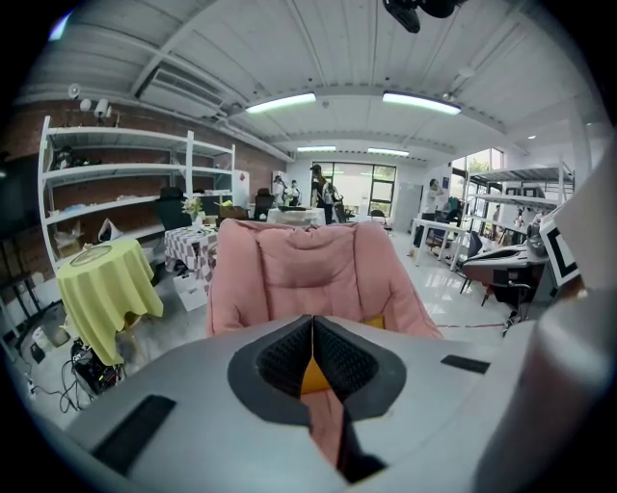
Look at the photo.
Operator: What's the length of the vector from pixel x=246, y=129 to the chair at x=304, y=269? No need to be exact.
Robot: Best guess: 433cm.
